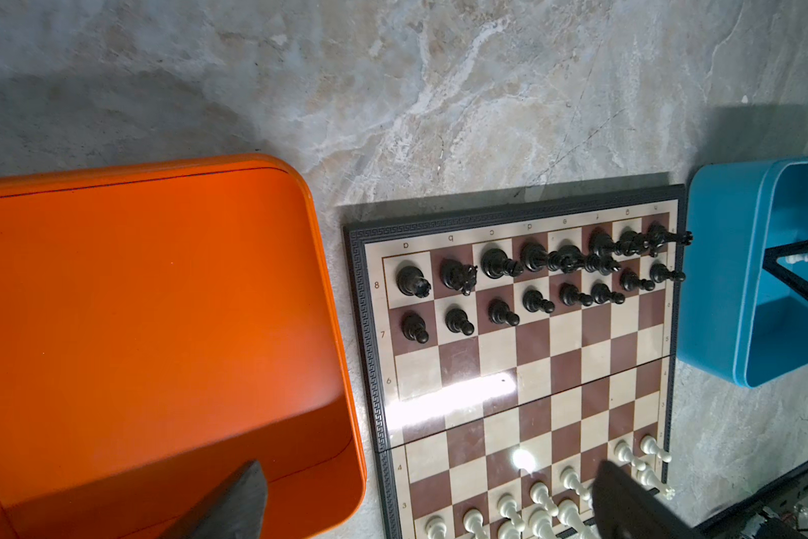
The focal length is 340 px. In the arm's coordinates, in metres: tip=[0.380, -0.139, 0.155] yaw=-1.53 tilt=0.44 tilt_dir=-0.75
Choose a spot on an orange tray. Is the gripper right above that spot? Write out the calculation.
Orange tray: pixel (132, 310)
Going straight down, the gripper lands at: (359, 333)
Offset right in the picture ≈ -0.119 m
Offset up in the picture ≈ 0.021 m
Picture right, in the arm's axes = (cos(yaw), sin(yaw)) = (cos(-1.53), sin(-1.53)) = (0.041, -0.999)
Picture up, in the arm's axes = (-sin(yaw), cos(yaw)) = (0.999, 0.041)
Move = offset right * picture right + offset up * picture up = -0.119 * (0.041, -0.999) + 0.021 * (0.999, 0.041) = (0.016, 0.120) m
Target = tip + move = (0.380, -0.139) + (0.016, 0.120) = (0.396, -0.019) m
Length of the move = sqrt(0.016^2 + 0.120^2) = 0.121 m
Lined up (within 0.02 m)? 0.121 >= 0.02, so no
